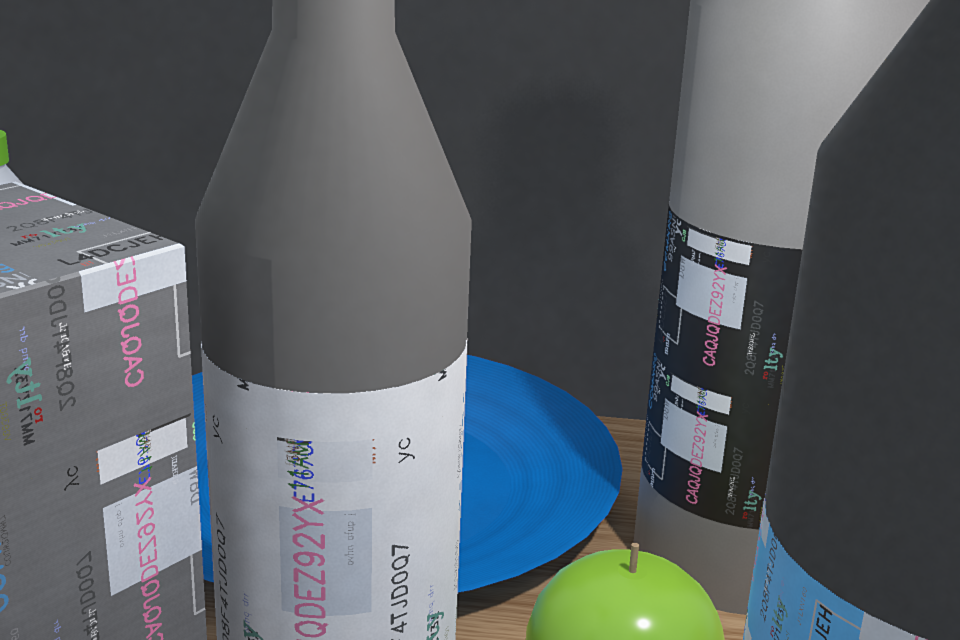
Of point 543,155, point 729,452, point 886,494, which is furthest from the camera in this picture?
point 543,155

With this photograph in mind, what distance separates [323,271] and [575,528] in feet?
0.778

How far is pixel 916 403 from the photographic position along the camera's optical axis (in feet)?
0.679

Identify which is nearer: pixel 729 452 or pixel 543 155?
pixel 729 452

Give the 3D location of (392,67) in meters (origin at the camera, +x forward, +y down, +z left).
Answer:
(0.307, -0.065, 0.022)

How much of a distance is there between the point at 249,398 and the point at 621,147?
25.12 inches

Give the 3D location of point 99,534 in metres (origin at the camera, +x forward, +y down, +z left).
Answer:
(0.288, 0.052, 0.091)

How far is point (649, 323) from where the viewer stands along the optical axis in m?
0.966

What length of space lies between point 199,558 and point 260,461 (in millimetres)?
30

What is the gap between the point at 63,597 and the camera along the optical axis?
0.285 metres

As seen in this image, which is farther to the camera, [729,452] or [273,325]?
[729,452]

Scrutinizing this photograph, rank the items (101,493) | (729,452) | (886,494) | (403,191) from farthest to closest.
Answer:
(729,452), (403,191), (101,493), (886,494)

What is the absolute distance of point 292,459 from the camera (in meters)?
0.321

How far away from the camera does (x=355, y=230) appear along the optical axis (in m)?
0.300

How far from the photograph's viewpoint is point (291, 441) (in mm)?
319

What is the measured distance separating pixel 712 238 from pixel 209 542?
0.777 ft

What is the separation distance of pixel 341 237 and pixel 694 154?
0.180 meters

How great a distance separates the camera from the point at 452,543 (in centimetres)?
36.0

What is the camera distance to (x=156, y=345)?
11.26 inches

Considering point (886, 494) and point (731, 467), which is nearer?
point (886, 494)

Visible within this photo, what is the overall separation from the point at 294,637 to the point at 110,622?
0.061 meters

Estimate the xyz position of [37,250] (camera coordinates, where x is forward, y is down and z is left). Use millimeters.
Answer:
(275, -16, 102)

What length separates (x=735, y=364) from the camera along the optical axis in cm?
44.3
